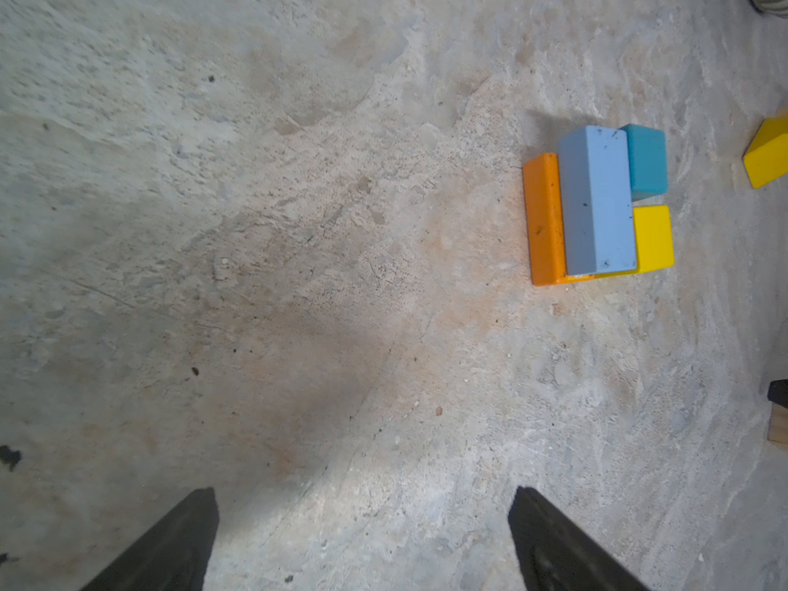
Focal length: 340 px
Taken left-right from the claw, the orange block near (540, 173) is located eighty-seven millimetres to the right.
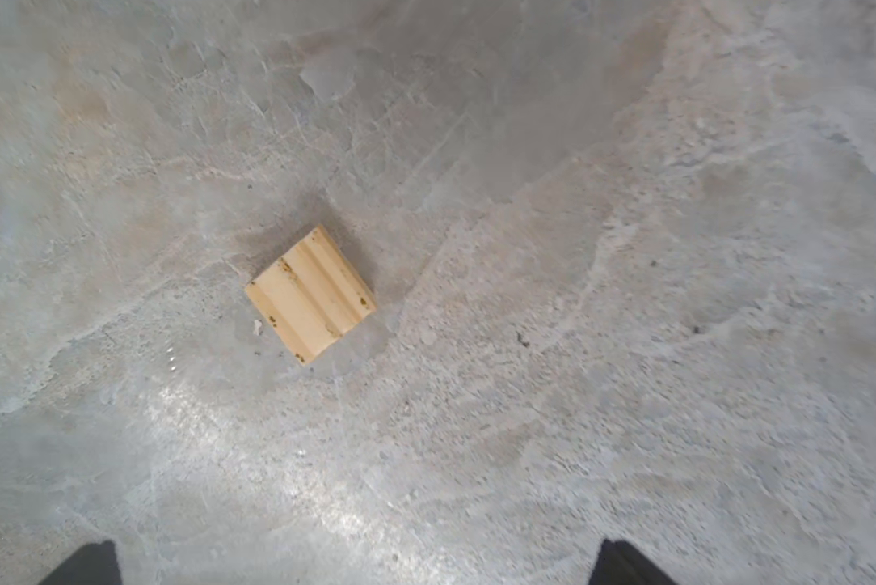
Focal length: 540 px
Taken left-right from the claw, the natural wood block is located thirteen millimetres to the left.
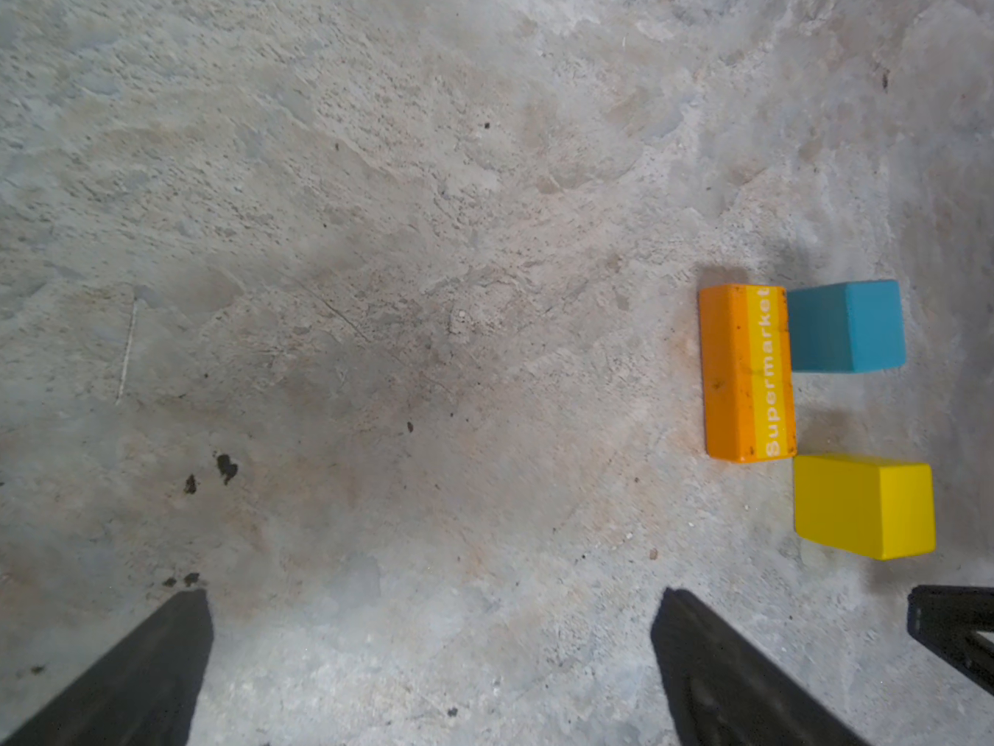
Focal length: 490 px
Taken left-right from the claw, the yellow block near (862, 498) is located one hundred fifty-four millimetres to the right.
